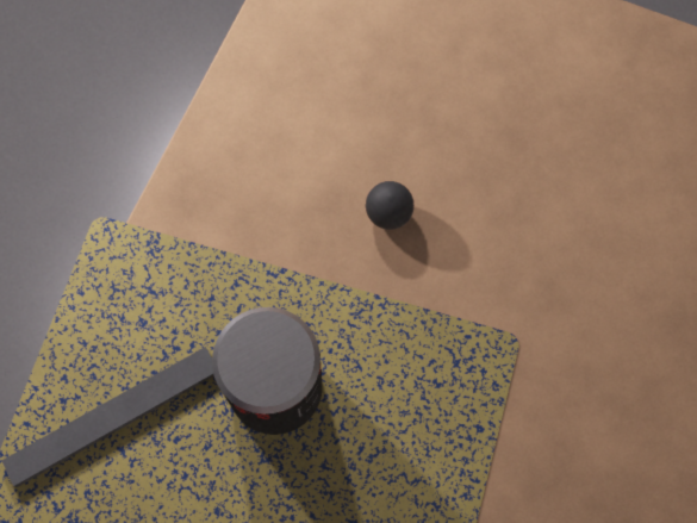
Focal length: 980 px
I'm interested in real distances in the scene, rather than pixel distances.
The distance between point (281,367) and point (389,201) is 7.2 inches.
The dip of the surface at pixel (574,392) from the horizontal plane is 0°.
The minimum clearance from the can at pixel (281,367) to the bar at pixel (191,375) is 0.3 inches.
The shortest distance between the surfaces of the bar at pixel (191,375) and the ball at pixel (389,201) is 6.6 inches.
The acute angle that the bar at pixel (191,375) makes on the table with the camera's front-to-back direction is 57°.
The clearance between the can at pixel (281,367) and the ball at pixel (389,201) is 4.5 inches.
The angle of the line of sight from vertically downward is 18°.
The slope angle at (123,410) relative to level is 0°.
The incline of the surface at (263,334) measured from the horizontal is 0°.
